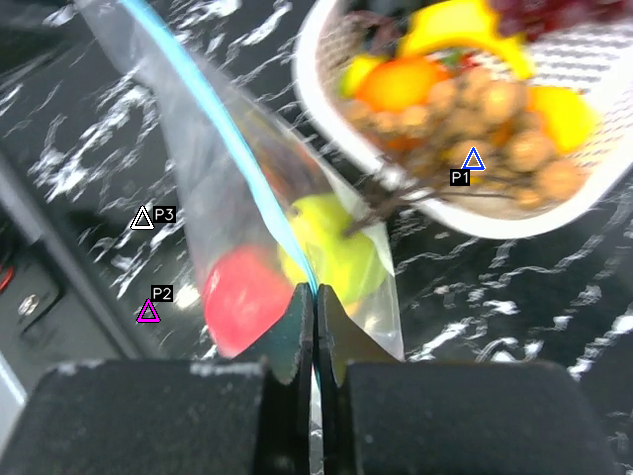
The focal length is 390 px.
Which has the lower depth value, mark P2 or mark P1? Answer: Mark P2 and mark P1 differ in depth, and the closer of them is mark P1.
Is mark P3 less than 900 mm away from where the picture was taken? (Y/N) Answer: Y.
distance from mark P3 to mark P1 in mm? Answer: As the crow flies, mark P3 to mark P1 is 328 mm.
